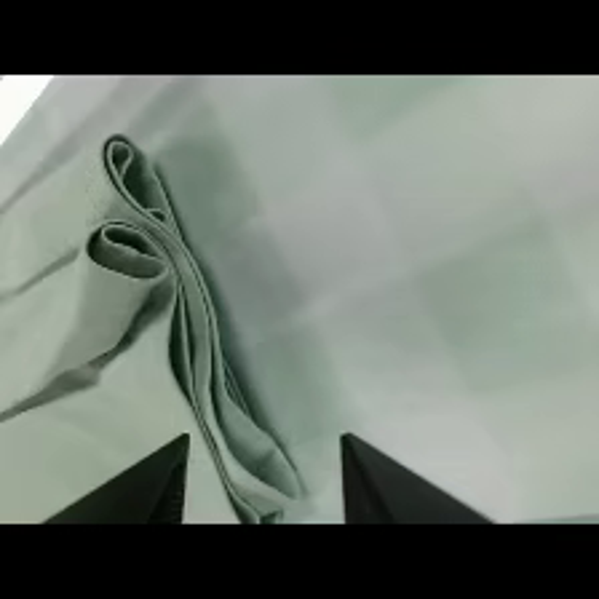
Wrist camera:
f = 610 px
In camera coordinates, the point at [260, 279] has a depth of twenty-three centimetres.
The depth of the point at [533, 145] is seventeen centimetres.
As for the point at [538, 282] and the point at [338, 217], the farther away is the point at [338, 217].
The distance from the camera to the point at [236, 148] comes out to twenty-two centimetres.
